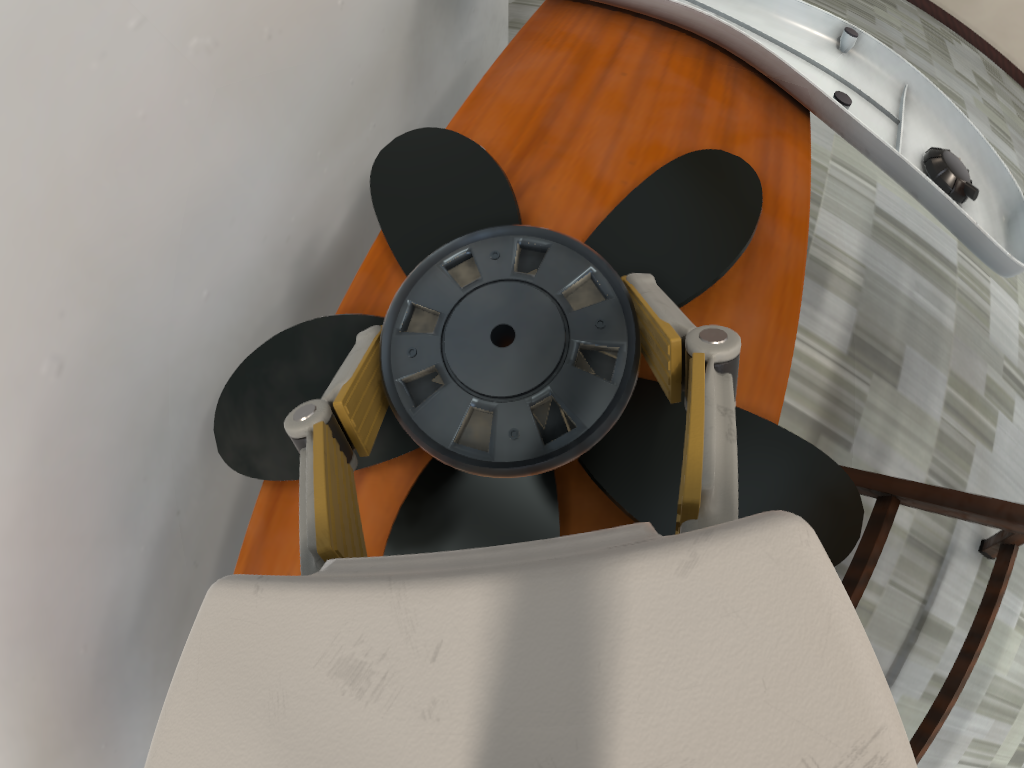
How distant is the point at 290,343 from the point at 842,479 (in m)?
0.297

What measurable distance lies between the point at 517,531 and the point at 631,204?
0.616ft

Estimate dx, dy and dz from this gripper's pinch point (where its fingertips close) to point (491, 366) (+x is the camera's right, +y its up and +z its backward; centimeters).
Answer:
(-0.5, -1.2, 1.4)

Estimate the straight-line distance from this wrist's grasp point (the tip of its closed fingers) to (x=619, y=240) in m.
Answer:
0.098

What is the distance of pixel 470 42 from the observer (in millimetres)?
602

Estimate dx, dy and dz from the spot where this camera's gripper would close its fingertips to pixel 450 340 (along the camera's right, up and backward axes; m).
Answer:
(-0.021, -0.002, 0.009)

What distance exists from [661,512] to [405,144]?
267 millimetres

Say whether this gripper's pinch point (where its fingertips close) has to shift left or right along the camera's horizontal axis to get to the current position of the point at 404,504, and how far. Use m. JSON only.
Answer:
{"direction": "left", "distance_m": 0.043}

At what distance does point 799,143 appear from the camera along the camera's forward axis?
237mm

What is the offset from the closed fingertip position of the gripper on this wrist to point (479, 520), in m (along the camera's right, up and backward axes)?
(-0.012, -0.078, -0.015)

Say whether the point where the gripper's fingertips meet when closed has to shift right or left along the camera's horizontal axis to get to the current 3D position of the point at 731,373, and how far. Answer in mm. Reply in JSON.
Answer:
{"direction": "right", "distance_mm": 66}

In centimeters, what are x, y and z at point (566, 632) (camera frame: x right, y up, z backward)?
(0.6, -2.7, -4.3)

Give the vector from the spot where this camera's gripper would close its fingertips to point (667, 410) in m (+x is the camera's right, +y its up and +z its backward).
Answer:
(0.075, -0.030, -0.025)

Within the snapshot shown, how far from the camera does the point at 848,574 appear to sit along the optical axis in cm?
44.0

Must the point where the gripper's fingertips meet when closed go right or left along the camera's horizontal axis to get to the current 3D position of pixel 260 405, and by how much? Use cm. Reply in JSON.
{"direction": "left", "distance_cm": 14.1}

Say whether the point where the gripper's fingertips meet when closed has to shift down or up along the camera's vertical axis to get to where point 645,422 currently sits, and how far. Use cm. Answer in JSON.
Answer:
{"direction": "down", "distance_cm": 3.5}

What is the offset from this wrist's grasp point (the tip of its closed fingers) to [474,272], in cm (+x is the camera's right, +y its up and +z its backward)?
(-1.3, 2.8, -0.5)

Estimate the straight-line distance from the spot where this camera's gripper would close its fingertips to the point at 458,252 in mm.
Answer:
42

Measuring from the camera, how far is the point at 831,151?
718 millimetres

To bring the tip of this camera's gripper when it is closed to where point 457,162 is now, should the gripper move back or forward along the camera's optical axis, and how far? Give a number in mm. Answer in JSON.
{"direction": "forward", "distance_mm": 59}
